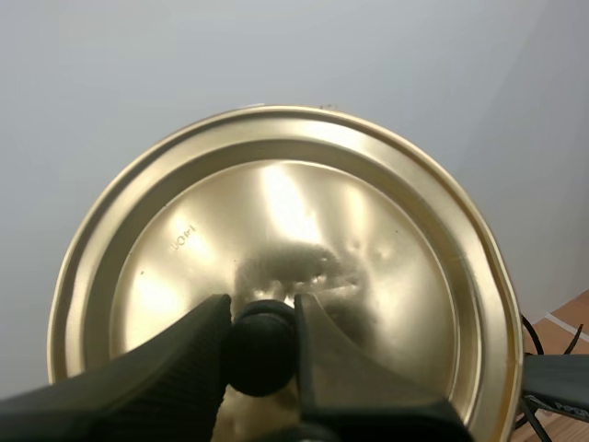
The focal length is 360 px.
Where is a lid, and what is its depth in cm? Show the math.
Location: (264, 202)
Edge pixels: (79, 230), (512, 290)
Size in pixels = sqrt((512 - 79)**2 + (290 - 230)**2) = 437 px
Actual size ~ 16.1 cm
Depth = focal length * actual size / size in pixels = 360 * 16.1 / 437 = 13.3 cm
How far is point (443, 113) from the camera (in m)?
0.487
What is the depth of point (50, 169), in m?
0.353
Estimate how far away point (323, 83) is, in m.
0.421
